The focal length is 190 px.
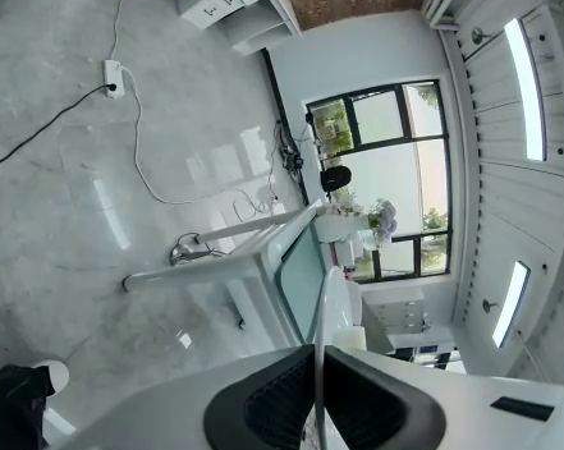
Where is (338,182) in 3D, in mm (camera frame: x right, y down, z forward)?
(889, -710, 3030)

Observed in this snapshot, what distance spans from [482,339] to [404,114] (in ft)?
14.016

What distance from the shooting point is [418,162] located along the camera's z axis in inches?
108.71

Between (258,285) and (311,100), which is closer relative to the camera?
(258,285)

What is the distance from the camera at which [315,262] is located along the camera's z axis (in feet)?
2.168

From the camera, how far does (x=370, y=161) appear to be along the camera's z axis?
305.8 cm

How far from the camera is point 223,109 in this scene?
5.525 ft

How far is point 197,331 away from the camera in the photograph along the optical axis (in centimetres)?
101.8

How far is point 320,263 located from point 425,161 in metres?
3.274

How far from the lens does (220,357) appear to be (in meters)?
1.089

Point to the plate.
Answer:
[326,310]

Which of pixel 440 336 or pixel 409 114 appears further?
pixel 440 336

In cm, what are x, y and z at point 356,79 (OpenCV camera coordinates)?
(105.8, -233.4, 258.5)

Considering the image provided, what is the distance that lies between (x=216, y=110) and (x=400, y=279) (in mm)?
4149

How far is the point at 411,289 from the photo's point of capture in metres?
3.018

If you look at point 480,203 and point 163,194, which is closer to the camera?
point 163,194

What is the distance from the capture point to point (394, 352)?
3082 millimetres

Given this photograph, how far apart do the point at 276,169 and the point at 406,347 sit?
186.88 inches
